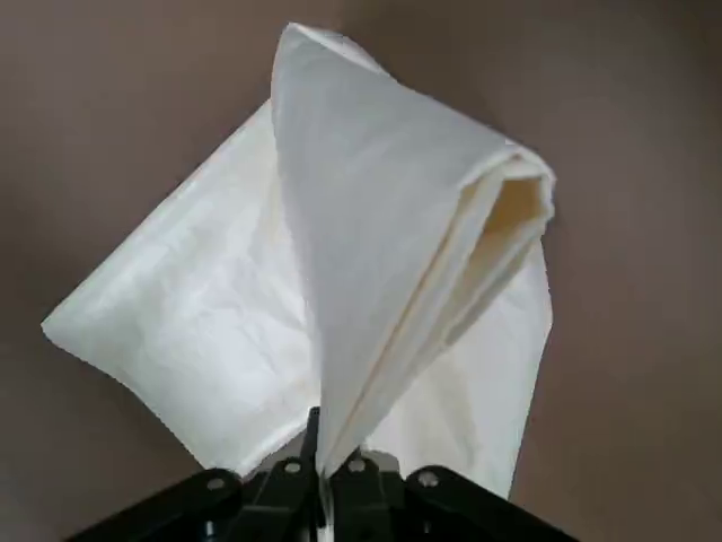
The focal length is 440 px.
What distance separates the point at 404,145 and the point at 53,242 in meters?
0.41

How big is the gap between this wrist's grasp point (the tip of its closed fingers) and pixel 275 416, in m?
0.29

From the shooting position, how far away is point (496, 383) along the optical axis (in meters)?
0.36

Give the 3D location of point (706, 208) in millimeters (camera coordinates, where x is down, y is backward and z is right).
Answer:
(-56, -379, 301)

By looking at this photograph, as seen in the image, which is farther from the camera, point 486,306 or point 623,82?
point 623,82

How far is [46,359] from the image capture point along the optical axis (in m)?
0.43

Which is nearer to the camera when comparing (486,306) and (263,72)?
(486,306)

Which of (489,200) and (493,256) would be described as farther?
(493,256)

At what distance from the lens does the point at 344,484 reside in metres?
0.10

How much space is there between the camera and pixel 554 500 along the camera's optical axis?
447 millimetres

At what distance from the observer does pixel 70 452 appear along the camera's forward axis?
0.45m

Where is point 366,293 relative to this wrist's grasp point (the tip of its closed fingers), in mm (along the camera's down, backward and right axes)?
(-49, 34, 10)

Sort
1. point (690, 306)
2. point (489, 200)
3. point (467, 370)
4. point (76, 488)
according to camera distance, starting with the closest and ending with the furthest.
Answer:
point (489, 200)
point (467, 370)
point (690, 306)
point (76, 488)

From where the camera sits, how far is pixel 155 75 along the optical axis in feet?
1.21

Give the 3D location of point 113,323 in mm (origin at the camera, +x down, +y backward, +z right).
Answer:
(47, -408, -234)

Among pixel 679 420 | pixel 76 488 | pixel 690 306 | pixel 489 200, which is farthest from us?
pixel 76 488

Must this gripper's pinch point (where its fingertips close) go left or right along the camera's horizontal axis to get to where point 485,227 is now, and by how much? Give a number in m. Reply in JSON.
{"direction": "right", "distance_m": 0.053}

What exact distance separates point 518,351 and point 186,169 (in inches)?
13.00

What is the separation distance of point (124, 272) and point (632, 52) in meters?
0.47

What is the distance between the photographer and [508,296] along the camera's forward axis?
37.8cm

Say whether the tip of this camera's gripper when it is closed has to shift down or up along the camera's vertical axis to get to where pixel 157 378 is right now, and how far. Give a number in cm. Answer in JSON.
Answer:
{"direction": "down", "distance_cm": 4.8}

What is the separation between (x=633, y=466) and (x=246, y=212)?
0.45m

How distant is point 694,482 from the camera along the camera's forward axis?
17.23 inches

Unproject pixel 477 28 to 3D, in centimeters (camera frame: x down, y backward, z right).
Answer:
(-19.9, -35.3, 9.4)

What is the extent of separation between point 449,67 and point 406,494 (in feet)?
1.14

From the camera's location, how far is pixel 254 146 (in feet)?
1.23

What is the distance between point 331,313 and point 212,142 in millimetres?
302
